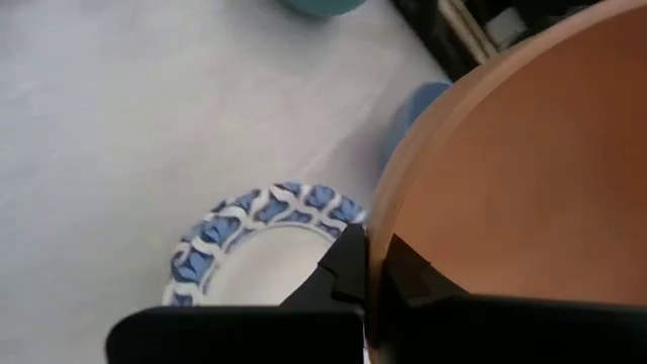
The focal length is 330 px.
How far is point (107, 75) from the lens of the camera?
0.276 metres

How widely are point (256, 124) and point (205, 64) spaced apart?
7.8cm

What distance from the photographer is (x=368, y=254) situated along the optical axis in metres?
0.083

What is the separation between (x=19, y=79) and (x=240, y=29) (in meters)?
0.201

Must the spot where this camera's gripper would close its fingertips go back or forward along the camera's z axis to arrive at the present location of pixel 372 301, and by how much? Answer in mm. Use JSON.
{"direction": "back", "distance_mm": 27}

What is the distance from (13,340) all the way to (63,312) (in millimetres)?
25

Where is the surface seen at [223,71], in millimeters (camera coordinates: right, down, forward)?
(-104, -116, 335)

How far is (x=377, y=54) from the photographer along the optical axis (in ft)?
1.539

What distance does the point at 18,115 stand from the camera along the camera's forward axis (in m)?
0.236

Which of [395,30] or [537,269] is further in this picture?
[395,30]

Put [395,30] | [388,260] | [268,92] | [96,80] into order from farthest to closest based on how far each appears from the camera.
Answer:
[395,30] → [268,92] → [96,80] → [388,260]

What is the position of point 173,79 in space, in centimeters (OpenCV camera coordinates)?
(-14.3, -9.8, 30.6)

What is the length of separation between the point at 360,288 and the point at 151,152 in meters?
0.269

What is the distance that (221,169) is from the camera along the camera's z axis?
30.4cm

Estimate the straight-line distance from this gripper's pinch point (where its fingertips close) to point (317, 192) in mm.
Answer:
152

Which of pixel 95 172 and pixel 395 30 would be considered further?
pixel 395 30

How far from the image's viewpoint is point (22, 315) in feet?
0.666

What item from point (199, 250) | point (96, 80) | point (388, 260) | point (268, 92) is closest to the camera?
point (388, 260)

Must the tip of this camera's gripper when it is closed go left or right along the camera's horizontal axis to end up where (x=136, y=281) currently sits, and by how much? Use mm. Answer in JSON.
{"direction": "left", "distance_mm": 149}

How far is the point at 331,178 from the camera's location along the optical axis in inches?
14.31

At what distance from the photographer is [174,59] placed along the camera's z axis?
1.022 feet

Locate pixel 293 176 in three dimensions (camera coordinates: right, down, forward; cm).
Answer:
(-3.2, -0.7, 34.0)

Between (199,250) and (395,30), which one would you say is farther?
(395,30)

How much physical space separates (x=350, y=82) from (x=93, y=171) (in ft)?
0.990

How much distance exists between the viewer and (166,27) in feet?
1.037

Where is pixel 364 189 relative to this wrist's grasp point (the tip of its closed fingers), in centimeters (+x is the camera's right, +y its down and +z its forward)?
(3.7, -1.1, 27.4)

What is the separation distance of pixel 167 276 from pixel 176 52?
212 mm
